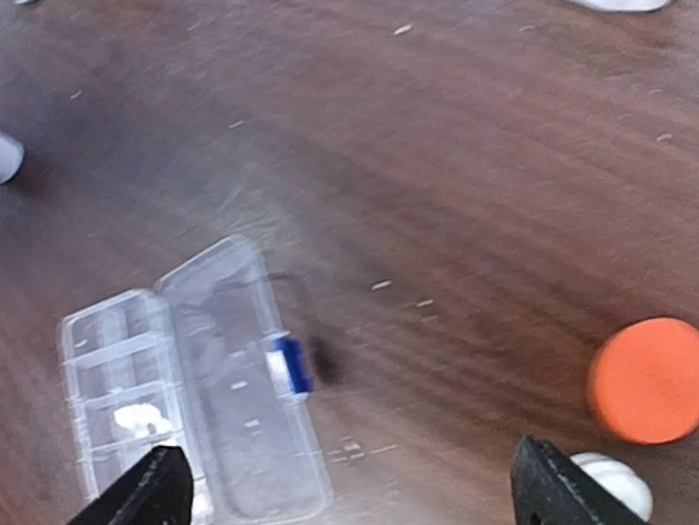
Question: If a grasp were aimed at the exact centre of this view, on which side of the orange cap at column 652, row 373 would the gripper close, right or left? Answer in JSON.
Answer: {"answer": "left"}

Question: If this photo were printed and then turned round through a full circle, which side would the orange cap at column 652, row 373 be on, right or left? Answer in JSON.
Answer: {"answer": "right"}

